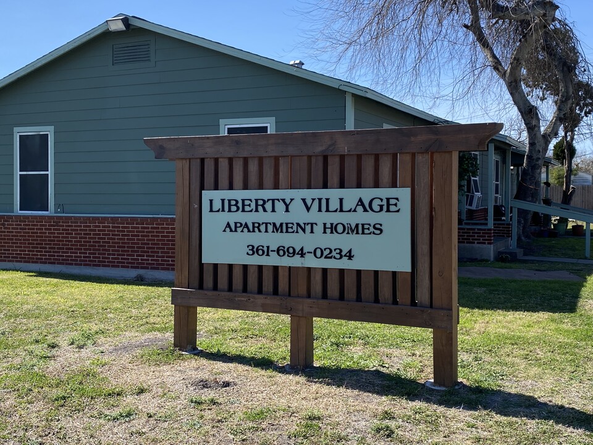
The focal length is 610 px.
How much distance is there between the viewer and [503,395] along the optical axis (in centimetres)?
421

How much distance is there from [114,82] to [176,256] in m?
6.68

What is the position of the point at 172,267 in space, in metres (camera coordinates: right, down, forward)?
(-2.09, 0.75, 10.23)

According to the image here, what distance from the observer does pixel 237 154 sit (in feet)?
16.5

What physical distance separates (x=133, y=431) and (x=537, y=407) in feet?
8.40

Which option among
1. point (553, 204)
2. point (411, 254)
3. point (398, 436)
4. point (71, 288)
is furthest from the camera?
point (553, 204)

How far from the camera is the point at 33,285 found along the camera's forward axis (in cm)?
939

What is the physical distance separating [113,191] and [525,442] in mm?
8972

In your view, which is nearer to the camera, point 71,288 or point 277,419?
point 277,419

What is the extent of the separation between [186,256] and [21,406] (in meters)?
1.79

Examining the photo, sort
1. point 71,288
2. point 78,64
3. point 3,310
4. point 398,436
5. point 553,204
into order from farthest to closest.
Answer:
1. point 553,204
2. point 78,64
3. point 71,288
4. point 3,310
5. point 398,436

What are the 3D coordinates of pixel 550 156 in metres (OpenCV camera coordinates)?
(13.05, -3.41, 31.33)

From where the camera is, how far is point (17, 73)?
445 inches

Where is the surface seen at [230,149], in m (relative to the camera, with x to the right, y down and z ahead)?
(-0.55, -0.61, 5.06)

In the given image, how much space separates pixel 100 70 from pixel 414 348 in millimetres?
8203

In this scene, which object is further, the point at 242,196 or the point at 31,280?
the point at 31,280

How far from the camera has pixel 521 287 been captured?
351 inches

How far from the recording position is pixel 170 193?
34.4ft

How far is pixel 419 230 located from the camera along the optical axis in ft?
14.6

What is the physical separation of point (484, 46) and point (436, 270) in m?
10.8

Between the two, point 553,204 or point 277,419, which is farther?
point 553,204

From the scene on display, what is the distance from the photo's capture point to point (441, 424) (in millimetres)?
3693

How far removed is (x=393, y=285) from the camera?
4.56m
